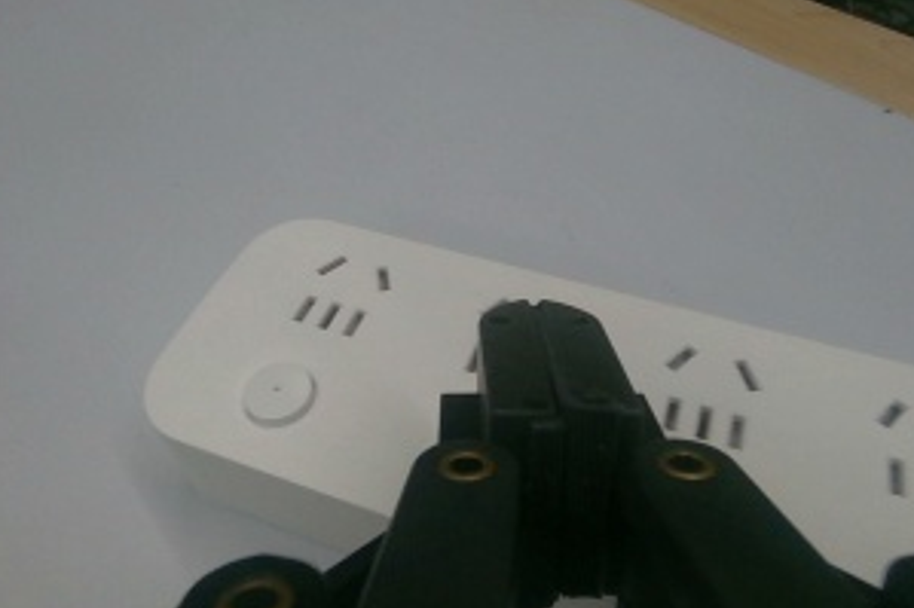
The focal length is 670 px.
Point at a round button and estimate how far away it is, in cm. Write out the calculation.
Position in the image: (279, 395)
Endpoints: (246, 395), (313, 395)
Size in the image = 313 - 246 = 67 px
Actual size ~ 1.4 cm
Depth = focal length * actual size / size in the image = 670 * 1.4 / 67 = 14.0 cm
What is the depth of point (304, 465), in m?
0.130
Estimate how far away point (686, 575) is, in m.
0.058
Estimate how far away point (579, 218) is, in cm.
21.7
